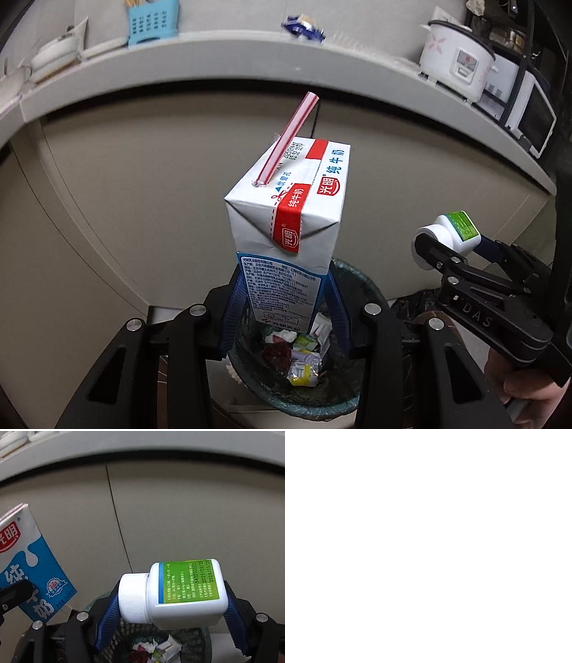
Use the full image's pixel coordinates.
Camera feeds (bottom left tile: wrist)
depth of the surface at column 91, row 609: 0.089 m
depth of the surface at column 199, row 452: 0.156 m
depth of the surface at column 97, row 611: 0.086 m
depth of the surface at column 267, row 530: 0.201 m
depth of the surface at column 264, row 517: 0.188 m
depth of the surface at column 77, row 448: 0.172 m
